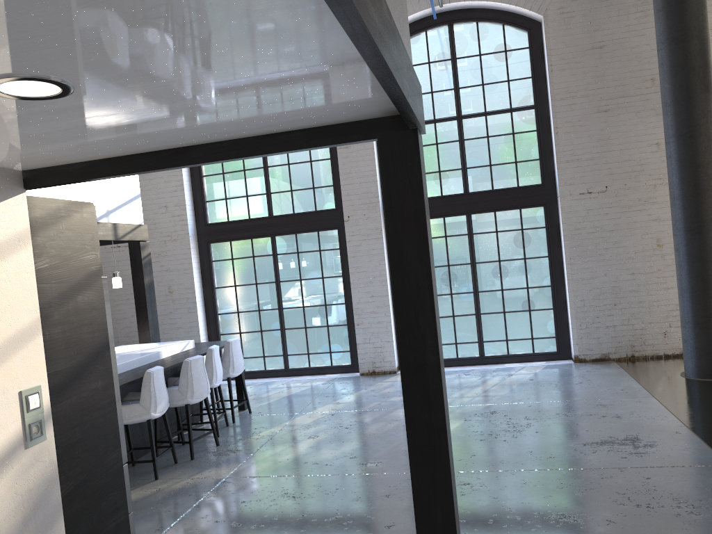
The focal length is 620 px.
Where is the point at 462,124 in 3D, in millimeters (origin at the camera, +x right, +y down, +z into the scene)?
(1545, -2206, 8923)

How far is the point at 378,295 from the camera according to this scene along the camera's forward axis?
29.5 ft

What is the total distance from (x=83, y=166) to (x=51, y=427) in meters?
1.22

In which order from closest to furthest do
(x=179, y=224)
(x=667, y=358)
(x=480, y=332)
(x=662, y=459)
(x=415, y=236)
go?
(x=415, y=236) → (x=662, y=459) → (x=667, y=358) → (x=480, y=332) → (x=179, y=224)

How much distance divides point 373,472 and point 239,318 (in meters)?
5.31

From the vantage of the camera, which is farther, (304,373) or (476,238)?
(304,373)

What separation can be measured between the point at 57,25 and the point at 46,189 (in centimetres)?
517

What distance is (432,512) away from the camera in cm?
240

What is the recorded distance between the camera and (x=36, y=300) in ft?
9.40

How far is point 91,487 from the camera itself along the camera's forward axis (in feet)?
10.6

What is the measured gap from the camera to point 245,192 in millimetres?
9674

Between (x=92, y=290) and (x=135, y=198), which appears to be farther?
(x=135, y=198)

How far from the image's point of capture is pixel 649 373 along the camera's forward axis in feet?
24.2

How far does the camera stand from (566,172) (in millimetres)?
8359

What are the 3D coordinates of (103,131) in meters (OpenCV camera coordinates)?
(-0.93, -0.53, 2.27)

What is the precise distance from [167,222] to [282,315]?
2.30 m

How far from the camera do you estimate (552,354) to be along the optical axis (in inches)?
345

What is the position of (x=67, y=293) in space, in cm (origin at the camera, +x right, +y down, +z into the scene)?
(-149, 9, 320)

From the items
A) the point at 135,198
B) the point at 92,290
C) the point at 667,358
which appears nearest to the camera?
the point at 92,290

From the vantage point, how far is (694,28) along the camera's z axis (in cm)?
667

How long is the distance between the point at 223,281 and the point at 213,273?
207 mm

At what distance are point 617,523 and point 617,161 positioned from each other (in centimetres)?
579
